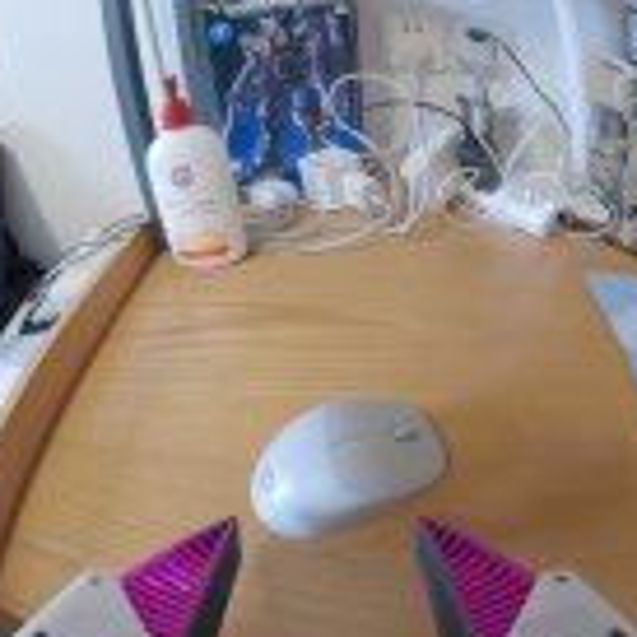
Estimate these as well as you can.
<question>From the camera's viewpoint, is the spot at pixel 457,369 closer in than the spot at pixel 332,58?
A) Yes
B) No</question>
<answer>A</answer>
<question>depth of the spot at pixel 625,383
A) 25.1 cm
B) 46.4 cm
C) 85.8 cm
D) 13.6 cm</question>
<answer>A</answer>
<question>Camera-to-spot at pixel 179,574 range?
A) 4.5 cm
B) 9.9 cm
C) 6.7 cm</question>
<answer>B</answer>
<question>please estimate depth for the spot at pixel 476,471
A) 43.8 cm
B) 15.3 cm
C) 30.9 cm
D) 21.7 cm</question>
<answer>D</answer>
